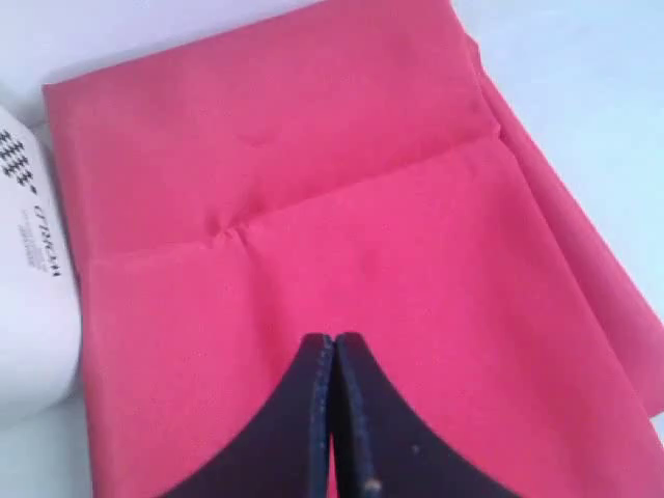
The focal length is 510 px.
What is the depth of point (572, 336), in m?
0.311
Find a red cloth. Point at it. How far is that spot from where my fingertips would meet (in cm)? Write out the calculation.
Where the fingertips would meet: pixel (335, 372), depth ≈ 12.0 cm
Red cloth: pixel (312, 239), depth ≈ 35.7 cm
Forward = object depth − fingertip depth = 35.7 − 12.0 = 23.7 cm
Right of the fingertips ≈ -1.3 cm
Down from the fingertips ≈ -2.6 cm
Straight-line distance = √(forward² + right² + down²) = √(23.7² + (-1.3)² + (-2.6)²) = 23.9 cm
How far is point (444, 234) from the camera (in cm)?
34.6
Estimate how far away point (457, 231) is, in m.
0.345
